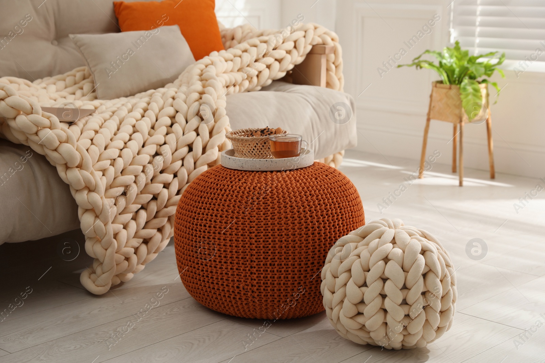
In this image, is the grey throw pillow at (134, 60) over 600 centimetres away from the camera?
no

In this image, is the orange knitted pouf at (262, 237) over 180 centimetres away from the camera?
yes

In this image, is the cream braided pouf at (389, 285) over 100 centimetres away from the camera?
yes

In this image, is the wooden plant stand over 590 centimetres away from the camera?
no

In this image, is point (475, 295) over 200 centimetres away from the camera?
yes

